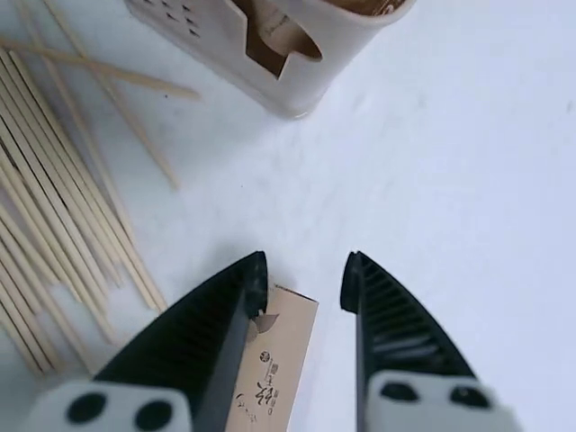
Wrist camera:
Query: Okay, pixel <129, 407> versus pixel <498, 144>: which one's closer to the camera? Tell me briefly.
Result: Looking at pixel <129, 407> and pixel <498, 144>, what sits nearer the lens is pixel <129, 407>.
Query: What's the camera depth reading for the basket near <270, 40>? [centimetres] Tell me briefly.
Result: Seen from the camera, the basket near <270, 40> lies at a depth of 18.6 centimetres.
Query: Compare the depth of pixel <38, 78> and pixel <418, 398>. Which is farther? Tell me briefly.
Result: Comparing how far pixel <38, 78> and pixel <418, 398> are from the camera, the farther is pixel <38, 78>.
